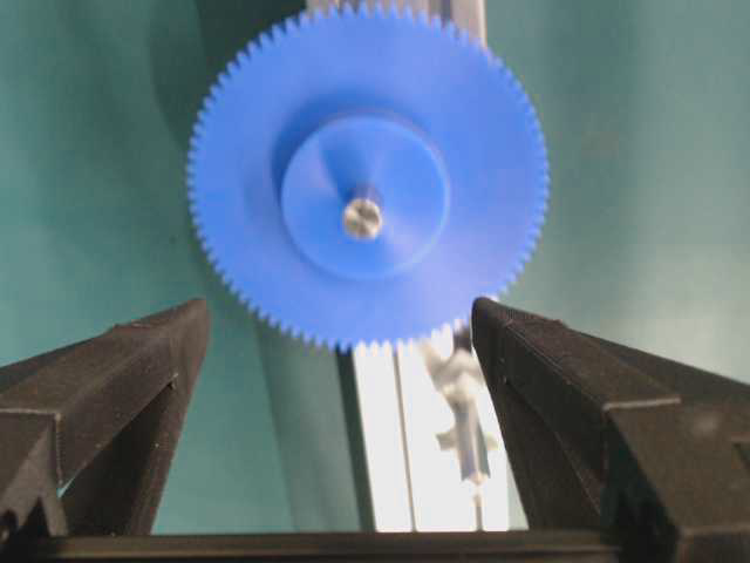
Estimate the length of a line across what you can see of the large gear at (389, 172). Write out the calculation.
Real span ≈ 12.2 cm
Opposite edges: (190, 199), (545, 152)
Apparent span = √((545 - 190)² + (199 - 152)²) = 358 px
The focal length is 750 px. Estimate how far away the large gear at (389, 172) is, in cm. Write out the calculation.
Depth = focal length × real span / apparent span = 750 × 12.2 / 358 = 25.6 cm
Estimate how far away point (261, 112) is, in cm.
24.3
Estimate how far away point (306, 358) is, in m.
0.340
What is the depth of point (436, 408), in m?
0.308
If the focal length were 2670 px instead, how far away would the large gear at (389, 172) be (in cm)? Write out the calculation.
Depth = focal length × real span / apparent span = 2670 × 12.2 / 358 = 91.0 cm
